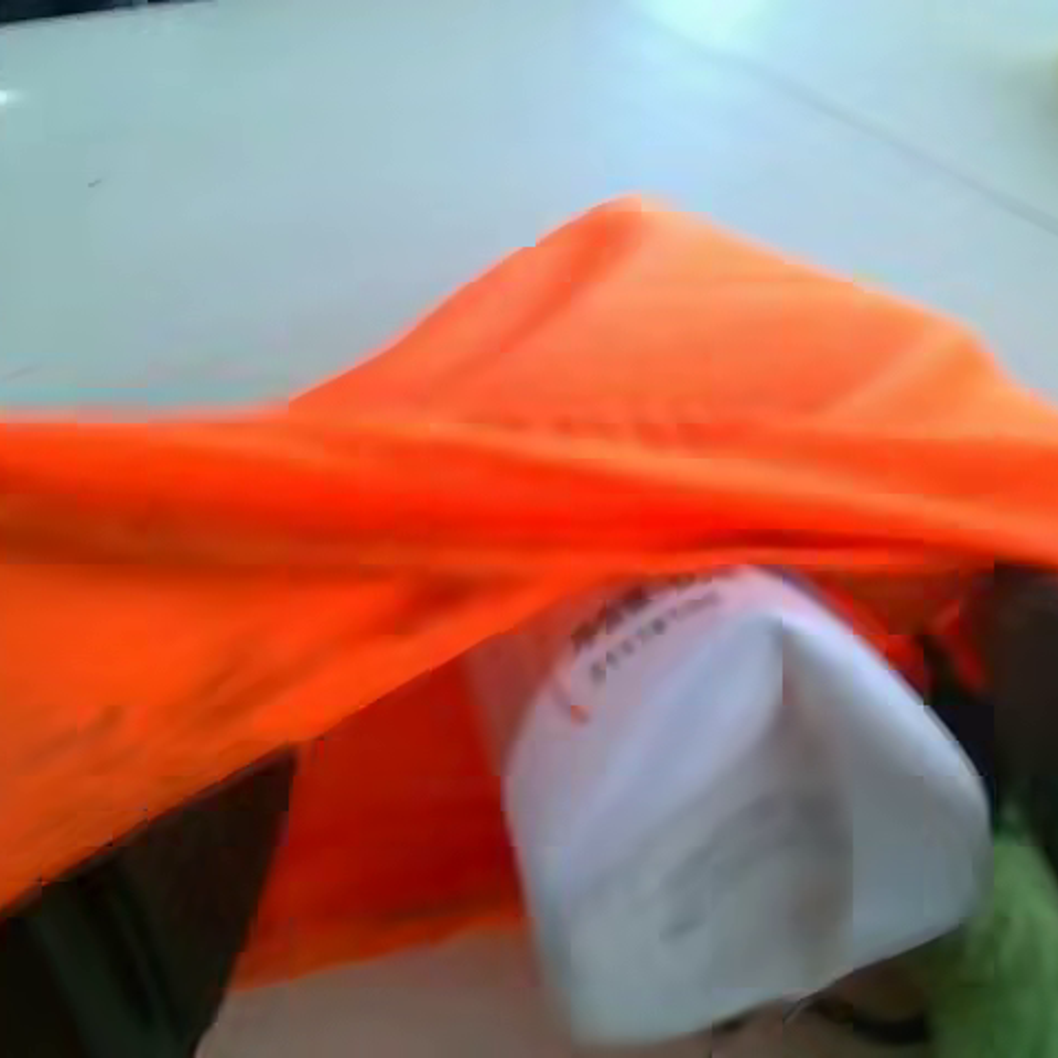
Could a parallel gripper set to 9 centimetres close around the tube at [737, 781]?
Yes

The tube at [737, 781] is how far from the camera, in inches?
2.9 inches

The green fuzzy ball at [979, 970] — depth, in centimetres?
8.4 centimetres

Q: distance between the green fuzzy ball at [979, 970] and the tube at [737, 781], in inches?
1.4 inches

